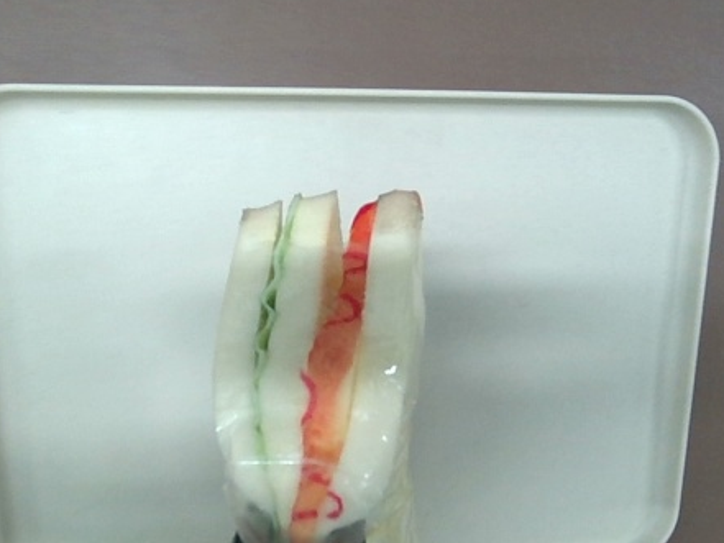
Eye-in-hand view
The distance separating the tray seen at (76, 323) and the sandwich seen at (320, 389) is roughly 22.2 centimeters.
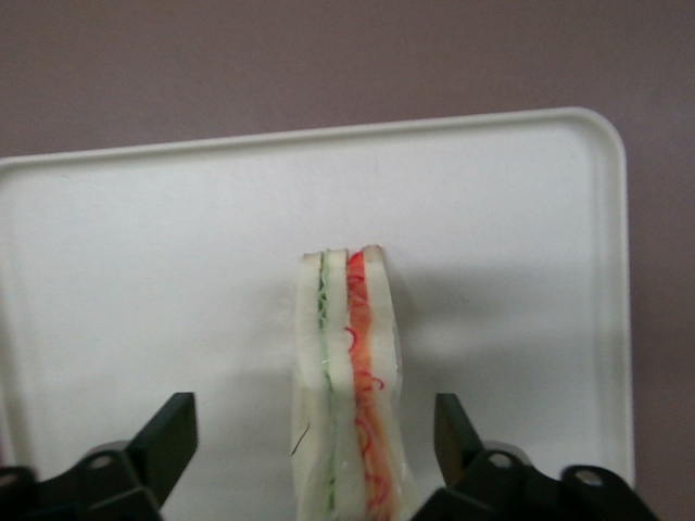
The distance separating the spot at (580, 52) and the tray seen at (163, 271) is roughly 28.0 centimeters.
